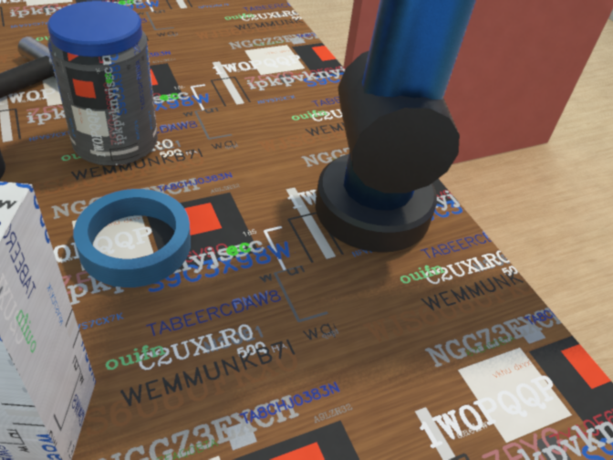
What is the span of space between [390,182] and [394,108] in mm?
72

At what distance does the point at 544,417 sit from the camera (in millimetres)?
444

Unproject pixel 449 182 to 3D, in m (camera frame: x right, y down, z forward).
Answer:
(0.460, -0.151, 1.875)

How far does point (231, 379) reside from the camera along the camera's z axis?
1.445 feet

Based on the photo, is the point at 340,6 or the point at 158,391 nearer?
the point at 158,391

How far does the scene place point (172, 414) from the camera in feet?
1.365

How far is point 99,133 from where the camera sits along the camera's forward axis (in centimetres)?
56.0

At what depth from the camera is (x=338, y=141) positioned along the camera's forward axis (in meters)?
0.664

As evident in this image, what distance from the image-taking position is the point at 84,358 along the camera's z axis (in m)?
0.396

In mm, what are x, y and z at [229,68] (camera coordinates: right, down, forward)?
(-100, -209, 751)

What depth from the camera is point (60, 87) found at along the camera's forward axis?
54.0cm

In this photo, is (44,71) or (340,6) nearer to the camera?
(44,71)

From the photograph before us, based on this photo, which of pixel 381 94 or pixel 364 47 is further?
pixel 364 47

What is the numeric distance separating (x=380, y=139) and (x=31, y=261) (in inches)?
10.77

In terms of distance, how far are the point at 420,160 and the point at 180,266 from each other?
0.748 ft

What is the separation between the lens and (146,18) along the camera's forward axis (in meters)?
0.825

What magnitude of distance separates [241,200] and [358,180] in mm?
126
